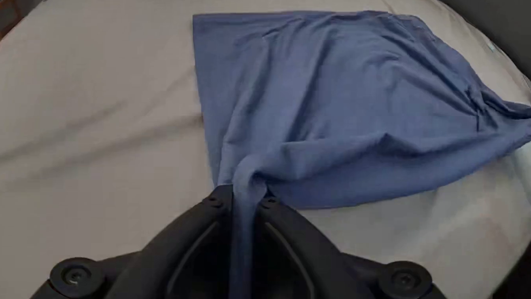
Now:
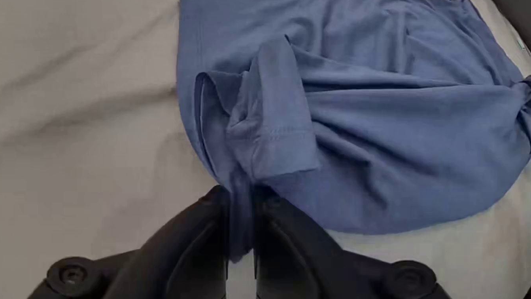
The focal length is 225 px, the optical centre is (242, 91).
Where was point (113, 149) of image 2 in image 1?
[164, 152]
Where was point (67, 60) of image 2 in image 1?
[122, 104]
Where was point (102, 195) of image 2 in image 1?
[158, 179]
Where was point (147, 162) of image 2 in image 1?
[185, 158]
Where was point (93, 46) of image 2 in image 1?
[140, 95]
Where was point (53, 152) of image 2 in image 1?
[121, 158]
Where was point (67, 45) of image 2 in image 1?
[120, 94]
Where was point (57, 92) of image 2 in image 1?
[118, 123]
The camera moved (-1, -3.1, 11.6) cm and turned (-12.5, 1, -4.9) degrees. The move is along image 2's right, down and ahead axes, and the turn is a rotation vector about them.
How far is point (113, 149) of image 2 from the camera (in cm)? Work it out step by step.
Match in image 1: (164, 152)
Lens distortion: too large to triangulate
Depth ≈ 13.5 cm
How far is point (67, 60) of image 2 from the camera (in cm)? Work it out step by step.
Match in image 1: (122, 104)
Lens distortion: too large to triangulate
Depth ≈ 16.9 cm
